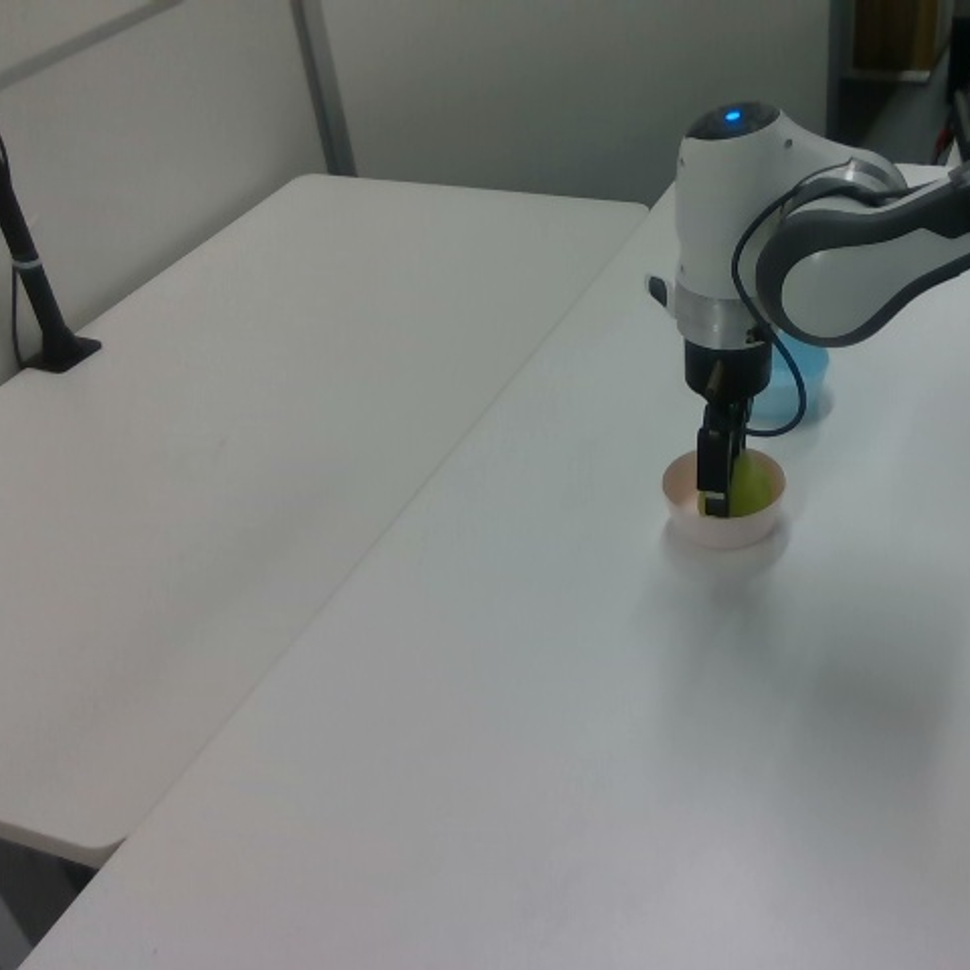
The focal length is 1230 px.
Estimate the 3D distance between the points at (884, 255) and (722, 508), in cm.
31.6
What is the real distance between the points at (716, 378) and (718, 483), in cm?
9.1
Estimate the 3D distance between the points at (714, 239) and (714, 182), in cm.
4.4
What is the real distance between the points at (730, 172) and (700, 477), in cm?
26.2
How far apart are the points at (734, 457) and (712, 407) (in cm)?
5.2
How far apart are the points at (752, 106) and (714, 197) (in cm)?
7.7
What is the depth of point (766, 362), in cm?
102.0
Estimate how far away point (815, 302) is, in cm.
84.3
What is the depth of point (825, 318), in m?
0.849
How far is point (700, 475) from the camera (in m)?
1.035
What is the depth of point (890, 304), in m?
0.845
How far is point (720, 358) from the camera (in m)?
1.016
